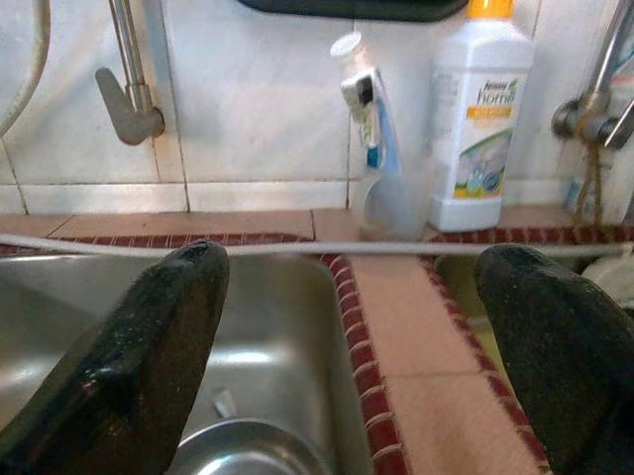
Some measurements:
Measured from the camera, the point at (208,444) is 34.4 cm away.
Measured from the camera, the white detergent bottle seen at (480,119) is 37.4 cm away.
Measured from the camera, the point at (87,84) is 42.0 cm away.
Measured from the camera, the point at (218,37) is 41.2 cm away.
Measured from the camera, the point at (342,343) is 31.1 cm away.
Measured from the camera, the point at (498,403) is 23.9 cm away.
